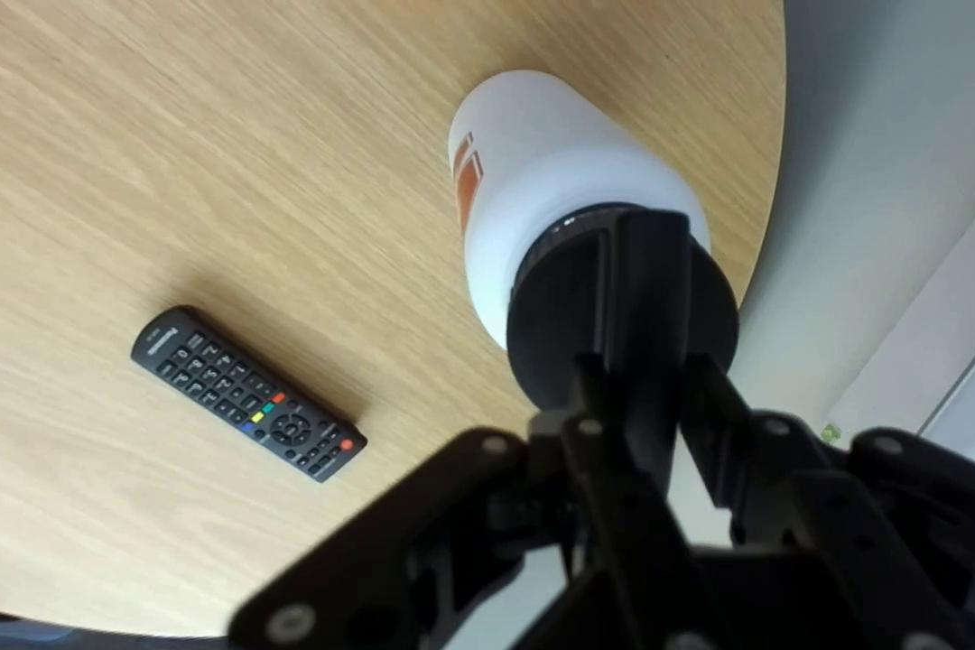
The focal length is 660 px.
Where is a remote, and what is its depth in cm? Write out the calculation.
Location: (185, 353)
Edges: (149, 323), (344, 463)
Size in the image = √((344 - 149)² + (463 - 323)²) = 240 px
True size ≈ 15.5 cm
Depth = focal length · true size / size in the image = 660 · 15.5 / 240 = 42.6 cm
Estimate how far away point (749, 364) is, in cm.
48.9
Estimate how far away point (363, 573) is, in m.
0.089
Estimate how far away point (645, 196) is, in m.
0.212
